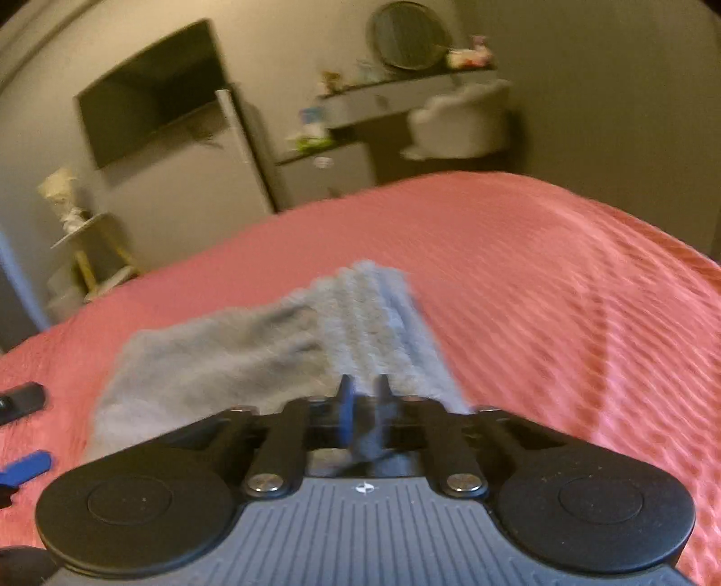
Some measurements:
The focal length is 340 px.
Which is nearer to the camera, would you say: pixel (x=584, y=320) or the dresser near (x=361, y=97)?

Looks like pixel (x=584, y=320).

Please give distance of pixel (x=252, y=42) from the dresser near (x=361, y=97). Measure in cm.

Roughly 75.5 cm in a straight line.

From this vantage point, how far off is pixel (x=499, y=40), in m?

1.079 m.

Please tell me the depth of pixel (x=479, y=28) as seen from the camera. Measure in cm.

I'd estimate 115.7 cm.

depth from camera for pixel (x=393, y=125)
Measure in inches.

Roughly 52.7 in from the viewpoint.

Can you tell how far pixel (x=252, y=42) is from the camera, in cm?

It's about 128.9 cm away.

